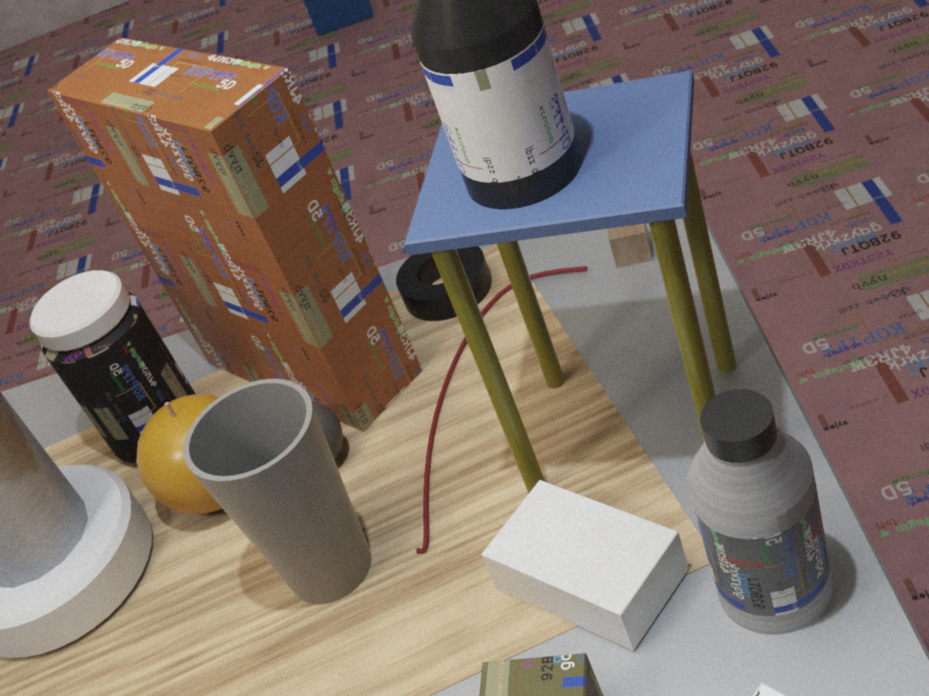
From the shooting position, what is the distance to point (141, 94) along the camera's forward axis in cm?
66.8

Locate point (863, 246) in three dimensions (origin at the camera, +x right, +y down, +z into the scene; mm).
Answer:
(570, -145, 1764)

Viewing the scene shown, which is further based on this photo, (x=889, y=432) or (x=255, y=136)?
(x=889, y=432)

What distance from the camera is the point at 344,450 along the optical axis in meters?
0.747

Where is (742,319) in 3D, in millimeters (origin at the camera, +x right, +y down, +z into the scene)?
(164, -17, 729)

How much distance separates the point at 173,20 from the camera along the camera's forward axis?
314.8 centimetres

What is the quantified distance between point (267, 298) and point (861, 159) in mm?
1428

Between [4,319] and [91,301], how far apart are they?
5.613 feet

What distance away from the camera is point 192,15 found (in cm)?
313.8

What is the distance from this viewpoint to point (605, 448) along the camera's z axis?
68.5cm

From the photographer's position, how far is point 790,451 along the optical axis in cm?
52.0

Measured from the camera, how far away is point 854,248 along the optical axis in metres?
1.766

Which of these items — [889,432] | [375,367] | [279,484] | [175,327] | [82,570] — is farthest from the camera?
[175,327]

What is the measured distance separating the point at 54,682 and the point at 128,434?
159mm

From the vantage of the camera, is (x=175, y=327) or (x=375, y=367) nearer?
(x=375, y=367)

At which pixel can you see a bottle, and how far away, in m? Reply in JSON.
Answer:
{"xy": [759, 516], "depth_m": 0.515}

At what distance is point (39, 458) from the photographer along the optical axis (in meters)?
0.681

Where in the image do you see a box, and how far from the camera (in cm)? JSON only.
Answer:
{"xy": [241, 220], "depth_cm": 65.9}

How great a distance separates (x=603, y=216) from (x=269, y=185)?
0.206 metres
